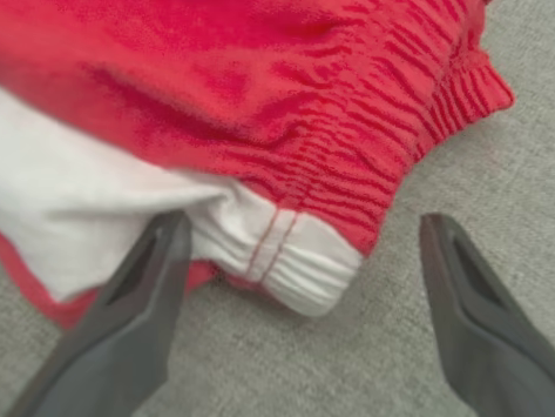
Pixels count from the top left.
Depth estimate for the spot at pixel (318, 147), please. 3.9 inches.
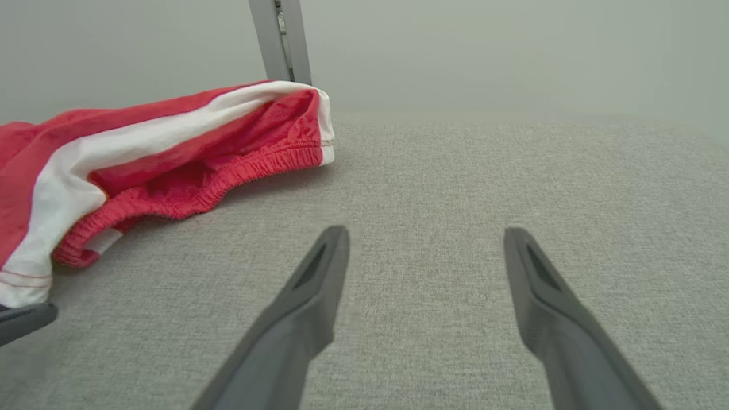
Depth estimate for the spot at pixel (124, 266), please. 9.5 inches.
